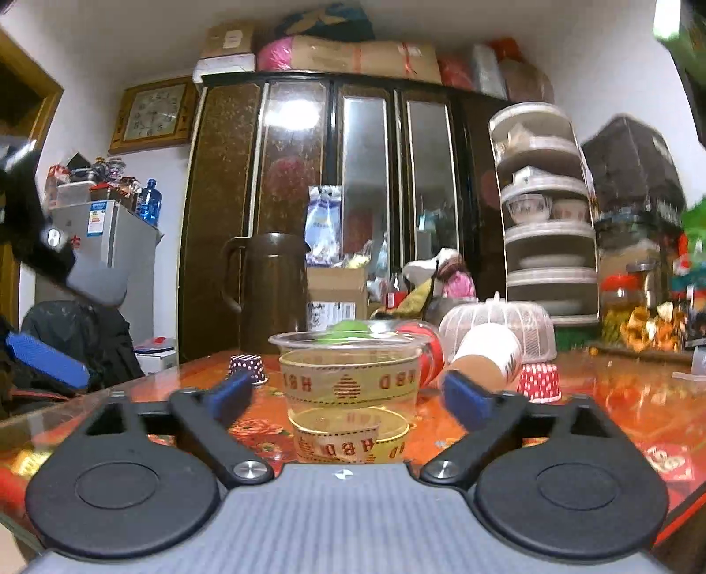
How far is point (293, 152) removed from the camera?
4.363 ft

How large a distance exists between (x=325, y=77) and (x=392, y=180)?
0.648m

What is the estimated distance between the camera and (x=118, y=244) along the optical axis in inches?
48.21

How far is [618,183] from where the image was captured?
2.630 ft

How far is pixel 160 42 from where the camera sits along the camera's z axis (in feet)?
4.706

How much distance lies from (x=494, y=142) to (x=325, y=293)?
0.578 m

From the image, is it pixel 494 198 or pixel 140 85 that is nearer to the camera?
pixel 494 198

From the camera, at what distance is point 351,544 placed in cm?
3.7

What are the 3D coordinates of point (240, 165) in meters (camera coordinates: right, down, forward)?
(-0.467, -0.558, 1.300)

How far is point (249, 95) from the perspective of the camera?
4.322 ft

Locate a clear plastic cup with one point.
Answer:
(351, 380)

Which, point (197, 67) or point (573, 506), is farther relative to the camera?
point (197, 67)

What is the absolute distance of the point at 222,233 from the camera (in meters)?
1.280

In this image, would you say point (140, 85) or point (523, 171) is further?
point (140, 85)

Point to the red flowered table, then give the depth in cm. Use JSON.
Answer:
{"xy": [618, 398], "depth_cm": 23.1}

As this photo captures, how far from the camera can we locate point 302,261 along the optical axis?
0.712 metres

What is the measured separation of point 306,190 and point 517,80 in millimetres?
1446

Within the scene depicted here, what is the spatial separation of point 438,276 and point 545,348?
16.69 inches

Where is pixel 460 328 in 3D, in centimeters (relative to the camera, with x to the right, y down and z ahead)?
(18.1, 5.5, 50.7)
